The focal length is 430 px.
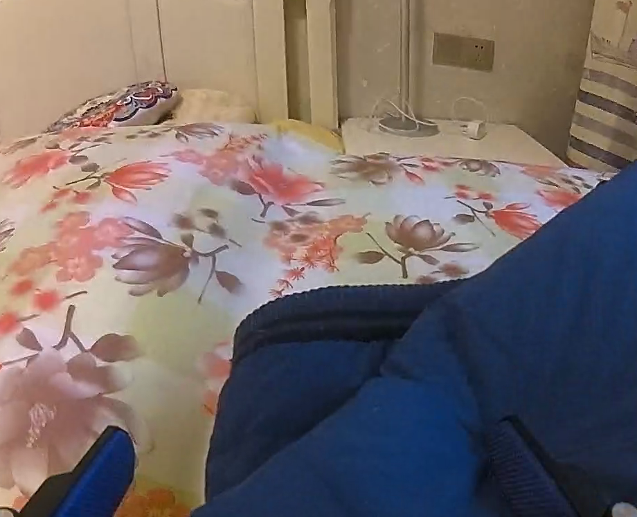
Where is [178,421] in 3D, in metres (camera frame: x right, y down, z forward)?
(-0.063, 0.071, 0.174)

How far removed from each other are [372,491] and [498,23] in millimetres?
1237

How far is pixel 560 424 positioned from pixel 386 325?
0.065 metres

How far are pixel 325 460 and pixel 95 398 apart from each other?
0.387ft

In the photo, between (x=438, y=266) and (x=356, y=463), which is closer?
(x=356, y=463)

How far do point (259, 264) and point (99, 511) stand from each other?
0.217 meters

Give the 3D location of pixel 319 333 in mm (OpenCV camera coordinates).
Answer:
(0, 24, 137)

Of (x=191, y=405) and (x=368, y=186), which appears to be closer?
(x=191, y=405)

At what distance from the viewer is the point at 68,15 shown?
0.895 metres

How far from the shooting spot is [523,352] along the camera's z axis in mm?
120

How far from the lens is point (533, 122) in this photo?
1123 millimetres

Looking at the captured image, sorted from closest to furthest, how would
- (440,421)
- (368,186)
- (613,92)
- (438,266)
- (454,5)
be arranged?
1. (440,421)
2. (438,266)
3. (368,186)
4. (613,92)
5. (454,5)

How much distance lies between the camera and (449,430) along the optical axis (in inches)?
4.02

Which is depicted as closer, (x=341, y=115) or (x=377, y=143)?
(x=377, y=143)

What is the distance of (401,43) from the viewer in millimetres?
1023

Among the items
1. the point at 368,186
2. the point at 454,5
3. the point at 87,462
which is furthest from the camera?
the point at 454,5

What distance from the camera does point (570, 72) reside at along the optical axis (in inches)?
40.39

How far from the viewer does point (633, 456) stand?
0.090 m

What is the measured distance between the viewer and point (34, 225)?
9.64 inches

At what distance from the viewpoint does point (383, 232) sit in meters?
0.322

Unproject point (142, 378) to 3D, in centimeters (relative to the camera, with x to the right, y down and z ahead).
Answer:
(-8.0, 5.3, 17.8)

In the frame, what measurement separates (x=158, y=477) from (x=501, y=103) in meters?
1.248

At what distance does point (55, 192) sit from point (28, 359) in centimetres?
16.9
